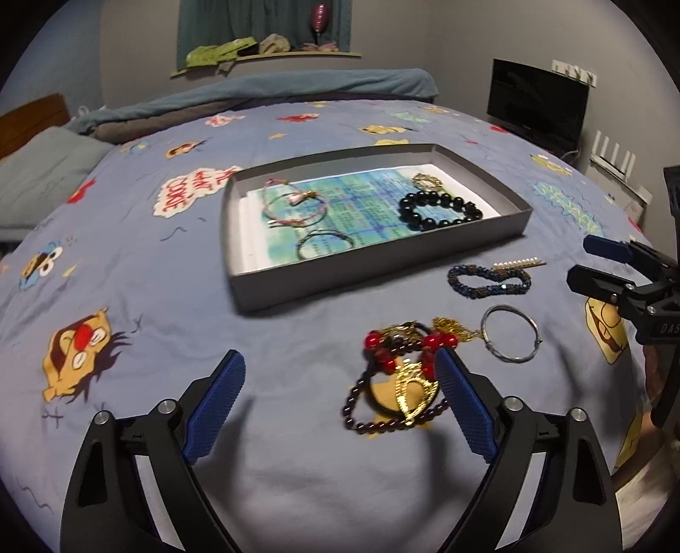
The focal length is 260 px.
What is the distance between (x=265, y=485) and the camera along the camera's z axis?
0.094 meters

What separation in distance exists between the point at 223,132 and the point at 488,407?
769 millimetres

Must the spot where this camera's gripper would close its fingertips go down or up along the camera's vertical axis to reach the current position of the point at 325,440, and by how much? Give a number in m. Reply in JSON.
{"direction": "down", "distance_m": 0.045}

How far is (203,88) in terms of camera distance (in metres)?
0.774

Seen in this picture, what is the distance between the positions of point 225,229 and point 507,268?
24.4 cm

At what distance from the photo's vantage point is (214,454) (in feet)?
0.331

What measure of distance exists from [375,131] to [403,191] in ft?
1.112

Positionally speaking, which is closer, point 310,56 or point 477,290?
point 477,290

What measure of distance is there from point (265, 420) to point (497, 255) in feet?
0.735

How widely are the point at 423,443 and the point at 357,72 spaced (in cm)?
135.4

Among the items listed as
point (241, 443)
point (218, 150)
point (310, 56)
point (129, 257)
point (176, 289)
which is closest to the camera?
point (241, 443)

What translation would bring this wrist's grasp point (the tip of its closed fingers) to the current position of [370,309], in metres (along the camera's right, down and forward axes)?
(0.020, -0.016, 0.041)

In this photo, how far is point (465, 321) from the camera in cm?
16.2

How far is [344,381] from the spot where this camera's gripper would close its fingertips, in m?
0.021

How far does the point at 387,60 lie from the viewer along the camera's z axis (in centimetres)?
173.7

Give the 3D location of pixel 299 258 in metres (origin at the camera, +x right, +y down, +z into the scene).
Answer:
(-0.033, -0.018, 0.210)

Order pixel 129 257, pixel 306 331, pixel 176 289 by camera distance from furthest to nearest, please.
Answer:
pixel 129 257 > pixel 176 289 > pixel 306 331

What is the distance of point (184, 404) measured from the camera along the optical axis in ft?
0.231

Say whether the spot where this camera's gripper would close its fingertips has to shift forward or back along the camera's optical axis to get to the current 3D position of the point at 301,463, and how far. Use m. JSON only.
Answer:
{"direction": "back", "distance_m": 0.026}

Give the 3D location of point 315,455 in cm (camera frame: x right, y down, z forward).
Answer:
(-1.2, 8.5, 10.8)

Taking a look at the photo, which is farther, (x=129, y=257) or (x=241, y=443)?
(x=129, y=257)

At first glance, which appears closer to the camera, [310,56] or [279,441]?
[279,441]

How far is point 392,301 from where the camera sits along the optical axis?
0.176 metres

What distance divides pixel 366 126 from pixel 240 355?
626mm

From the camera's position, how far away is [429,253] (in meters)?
0.195

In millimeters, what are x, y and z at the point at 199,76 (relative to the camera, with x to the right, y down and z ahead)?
(-1117, -1617, 1366)

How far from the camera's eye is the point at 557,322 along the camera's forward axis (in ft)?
0.499
